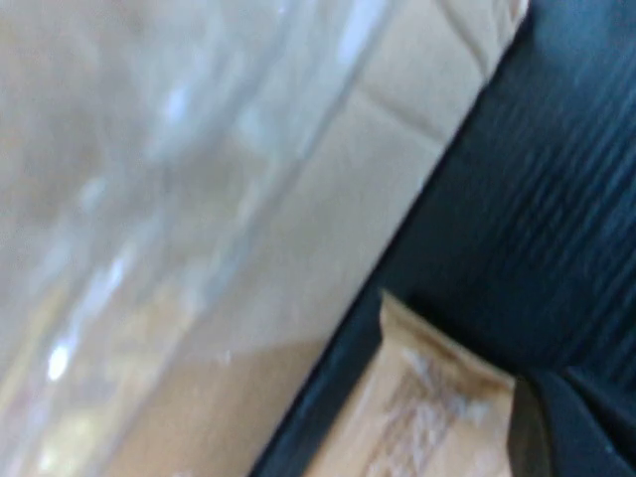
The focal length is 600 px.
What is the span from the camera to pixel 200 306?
20.3cm

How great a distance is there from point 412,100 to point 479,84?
0.019 metres

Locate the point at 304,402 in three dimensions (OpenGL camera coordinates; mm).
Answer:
(-4, -49, -196)

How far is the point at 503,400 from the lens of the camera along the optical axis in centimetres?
16.2

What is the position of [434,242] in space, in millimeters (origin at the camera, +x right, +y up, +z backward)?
(36, 3, -181)

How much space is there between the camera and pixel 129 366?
8.31 inches

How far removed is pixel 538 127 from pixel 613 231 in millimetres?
35

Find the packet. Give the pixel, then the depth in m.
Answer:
(417,417), 0.169 m

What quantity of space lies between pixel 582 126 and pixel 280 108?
9.1 centimetres

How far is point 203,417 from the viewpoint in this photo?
0.203 m

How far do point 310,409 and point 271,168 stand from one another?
0.261ft

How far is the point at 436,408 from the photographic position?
16.7cm

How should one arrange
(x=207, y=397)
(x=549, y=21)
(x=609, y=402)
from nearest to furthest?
(x=609, y=402)
(x=549, y=21)
(x=207, y=397)

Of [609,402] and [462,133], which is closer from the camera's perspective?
[609,402]

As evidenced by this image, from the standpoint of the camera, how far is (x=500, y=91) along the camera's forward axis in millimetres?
174

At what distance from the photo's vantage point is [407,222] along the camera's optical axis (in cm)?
18.4

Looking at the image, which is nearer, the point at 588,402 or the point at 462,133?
the point at 588,402

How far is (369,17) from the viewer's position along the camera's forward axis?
189 mm
